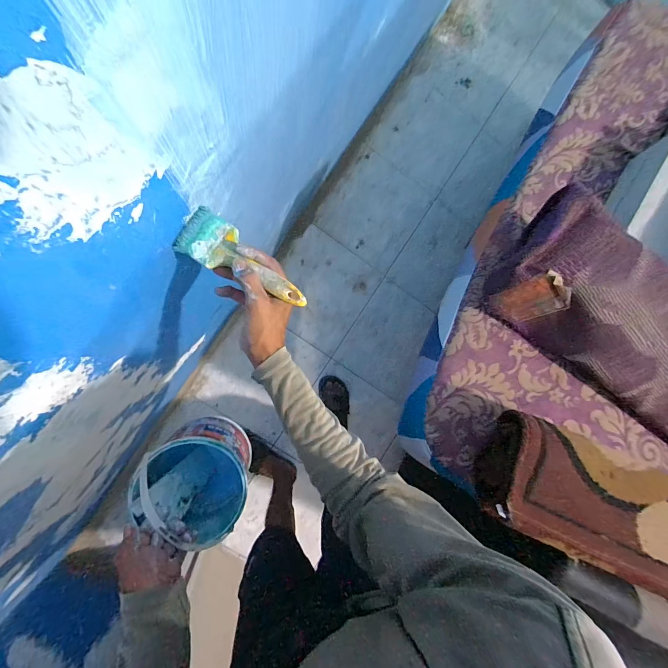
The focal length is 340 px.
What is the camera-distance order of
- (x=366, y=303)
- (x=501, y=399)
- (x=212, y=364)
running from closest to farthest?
1. (x=501, y=399)
2. (x=212, y=364)
3. (x=366, y=303)

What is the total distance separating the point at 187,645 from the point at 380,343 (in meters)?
1.091

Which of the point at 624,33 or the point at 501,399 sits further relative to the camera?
the point at 624,33

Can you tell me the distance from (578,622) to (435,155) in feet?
5.275

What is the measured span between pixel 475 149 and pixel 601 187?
33.37 inches

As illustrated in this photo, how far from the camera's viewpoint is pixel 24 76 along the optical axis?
6.42 inches

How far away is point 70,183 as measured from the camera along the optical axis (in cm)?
22.6

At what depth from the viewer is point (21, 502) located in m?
0.519

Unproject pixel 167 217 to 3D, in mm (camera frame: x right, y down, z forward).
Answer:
(-187, -131, 378)

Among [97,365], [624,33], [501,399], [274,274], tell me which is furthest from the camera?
[624,33]

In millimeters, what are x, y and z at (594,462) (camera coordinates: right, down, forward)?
(424, 209, 547)

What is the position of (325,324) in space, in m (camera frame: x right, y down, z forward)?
(-0.035, -0.037, 1.362)

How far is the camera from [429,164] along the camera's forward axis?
1.451 metres

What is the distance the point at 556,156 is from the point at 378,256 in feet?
2.314

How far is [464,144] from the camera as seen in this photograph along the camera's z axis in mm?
1494

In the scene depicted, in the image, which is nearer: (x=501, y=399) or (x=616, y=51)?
(x=501, y=399)

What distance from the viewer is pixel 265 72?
0.378m

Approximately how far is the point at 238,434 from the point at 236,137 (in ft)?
1.826

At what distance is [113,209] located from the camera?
0.923ft

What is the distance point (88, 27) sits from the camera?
0.579 feet

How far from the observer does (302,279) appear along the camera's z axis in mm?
1320

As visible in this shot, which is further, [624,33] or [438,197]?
[438,197]

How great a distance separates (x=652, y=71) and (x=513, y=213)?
0.511 meters
